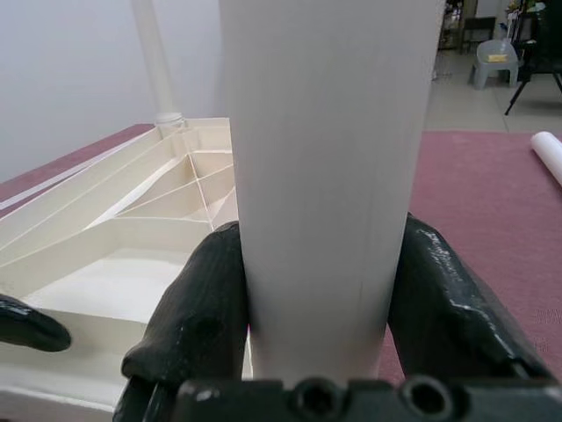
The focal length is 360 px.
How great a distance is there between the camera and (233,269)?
71 mm

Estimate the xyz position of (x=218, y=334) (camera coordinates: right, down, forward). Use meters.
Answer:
(-0.011, 0.021, 0.059)

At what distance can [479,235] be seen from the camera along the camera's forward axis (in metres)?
0.32

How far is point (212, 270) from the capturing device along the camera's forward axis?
0.07 meters

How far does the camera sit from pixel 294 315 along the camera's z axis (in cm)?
7.1

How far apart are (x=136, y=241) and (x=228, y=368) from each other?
10.43 inches

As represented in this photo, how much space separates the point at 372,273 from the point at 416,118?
0.03 meters

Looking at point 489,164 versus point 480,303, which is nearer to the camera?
point 480,303

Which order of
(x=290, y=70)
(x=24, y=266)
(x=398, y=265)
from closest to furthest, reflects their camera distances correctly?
(x=290, y=70) → (x=398, y=265) → (x=24, y=266)

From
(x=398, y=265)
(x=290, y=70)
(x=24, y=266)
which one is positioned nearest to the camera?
(x=290, y=70)

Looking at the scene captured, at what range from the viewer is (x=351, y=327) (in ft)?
0.24

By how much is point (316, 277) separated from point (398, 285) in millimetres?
20

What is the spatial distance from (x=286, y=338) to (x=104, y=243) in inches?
10.65

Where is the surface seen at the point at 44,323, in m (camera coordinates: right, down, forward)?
(-0.130, 0.064, 0.193)

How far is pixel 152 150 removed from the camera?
0.45m

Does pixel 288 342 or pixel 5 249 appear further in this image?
pixel 5 249

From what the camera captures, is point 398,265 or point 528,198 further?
point 528,198

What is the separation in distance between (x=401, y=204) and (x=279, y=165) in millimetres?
24

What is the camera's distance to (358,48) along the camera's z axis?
52mm

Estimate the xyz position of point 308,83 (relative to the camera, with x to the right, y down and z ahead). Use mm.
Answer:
(4, -19, 54)

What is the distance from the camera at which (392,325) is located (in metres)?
0.08

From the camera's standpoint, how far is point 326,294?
0.07m
